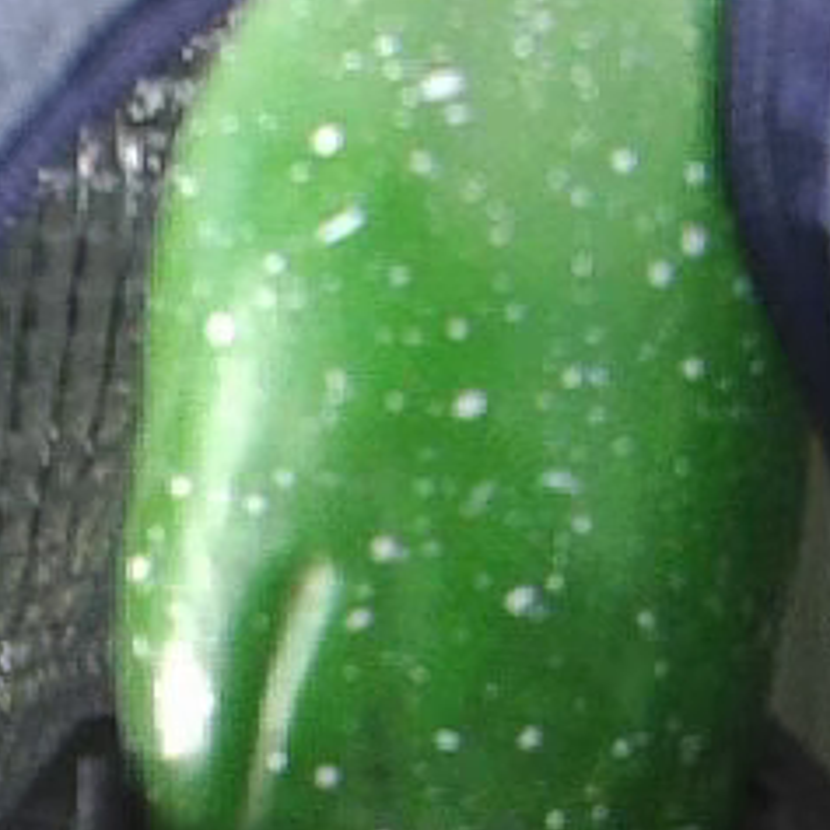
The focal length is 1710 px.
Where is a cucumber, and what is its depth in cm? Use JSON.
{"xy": [467, 495], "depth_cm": 8.7}
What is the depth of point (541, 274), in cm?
8.5
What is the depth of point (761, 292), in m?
0.090
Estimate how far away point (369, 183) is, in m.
0.085
